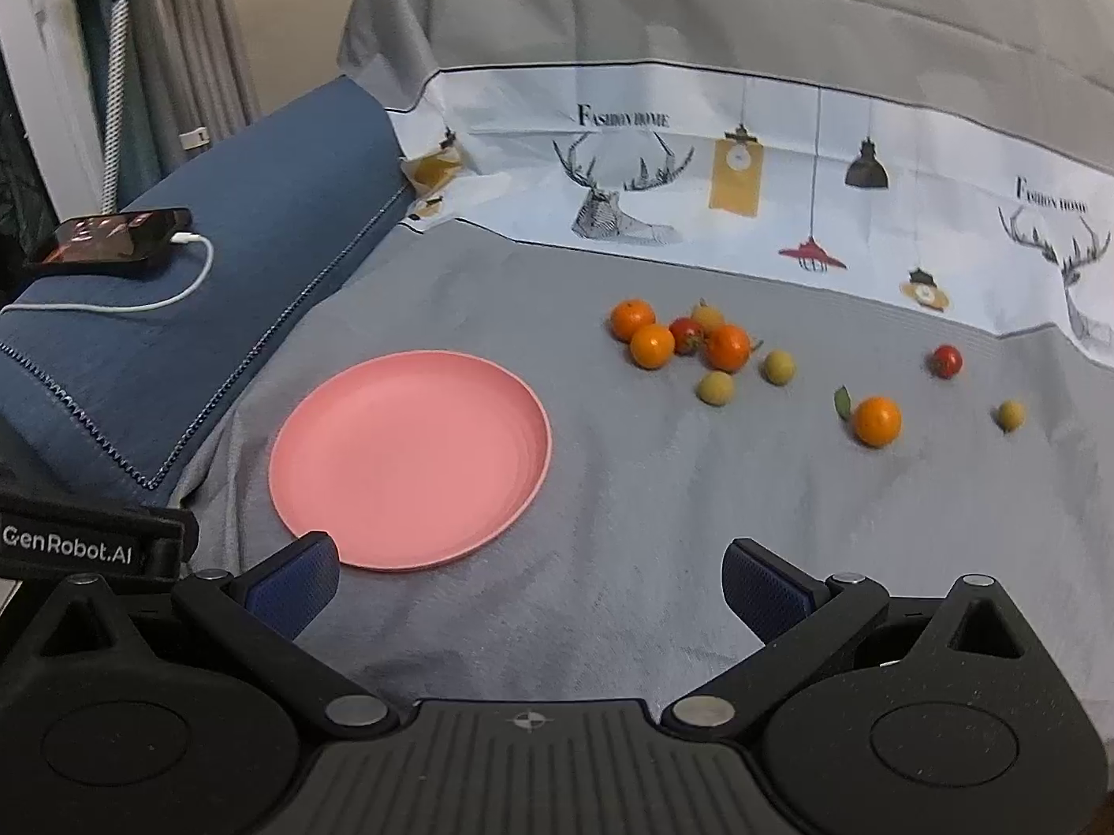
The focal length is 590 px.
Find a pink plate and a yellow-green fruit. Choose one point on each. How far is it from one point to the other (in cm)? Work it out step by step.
Pink plate: at (416, 455), depth ≈ 42.3 cm
Yellow-green fruit: at (714, 390), depth ≈ 45.1 cm
Difference across the image ≈ 23.2 cm
Depth difference = 45.1 − 42.3 = 2.8 cm
Straight-line distance = √(difference across the image² + depth difference²) = √(23.2² + 2.8²) = 23.4 cm
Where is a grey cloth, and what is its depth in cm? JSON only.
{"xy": [596, 597], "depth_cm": 34.1}
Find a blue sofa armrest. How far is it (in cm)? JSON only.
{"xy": [105, 404], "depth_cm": 32.1}
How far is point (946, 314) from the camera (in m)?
0.517
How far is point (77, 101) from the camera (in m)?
0.767
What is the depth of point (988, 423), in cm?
40.9
